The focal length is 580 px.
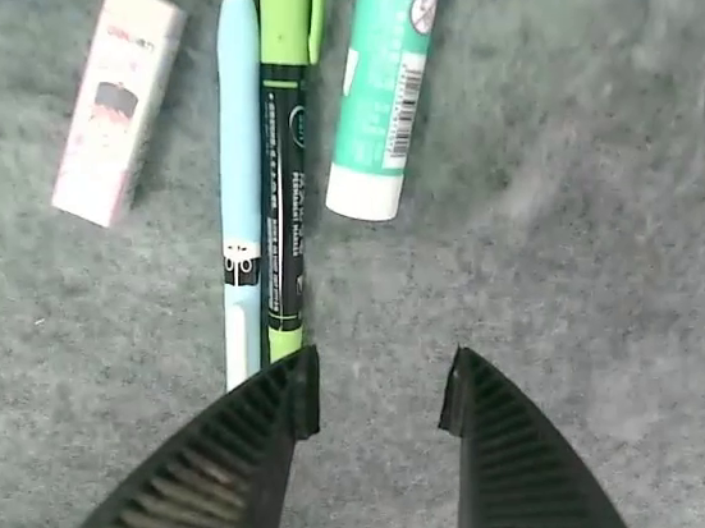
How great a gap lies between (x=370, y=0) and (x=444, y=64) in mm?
27

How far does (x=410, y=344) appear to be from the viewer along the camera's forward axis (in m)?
0.185

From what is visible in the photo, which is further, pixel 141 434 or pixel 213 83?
pixel 141 434

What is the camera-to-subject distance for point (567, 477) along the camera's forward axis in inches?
3.60

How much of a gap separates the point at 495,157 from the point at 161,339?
117 mm

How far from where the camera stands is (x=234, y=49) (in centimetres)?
14.8

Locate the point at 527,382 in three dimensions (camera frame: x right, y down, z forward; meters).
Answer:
(0.057, 0.039, 0.189)

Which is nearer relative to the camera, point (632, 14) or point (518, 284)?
point (632, 14)

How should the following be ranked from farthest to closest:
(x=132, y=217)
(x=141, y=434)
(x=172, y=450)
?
(x=141, y=434) → (x=132, y=217) → (x=172, y=450)

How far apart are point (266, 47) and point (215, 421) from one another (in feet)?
0.310

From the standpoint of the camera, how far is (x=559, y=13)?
15.1cm

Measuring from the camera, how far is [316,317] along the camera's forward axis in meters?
0.181

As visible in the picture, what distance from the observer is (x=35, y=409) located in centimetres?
19.5

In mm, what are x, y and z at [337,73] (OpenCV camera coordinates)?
(-4, -51, 157)

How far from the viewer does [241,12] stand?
145mm

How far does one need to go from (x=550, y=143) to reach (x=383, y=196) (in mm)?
50

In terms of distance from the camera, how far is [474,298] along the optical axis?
0.587ft
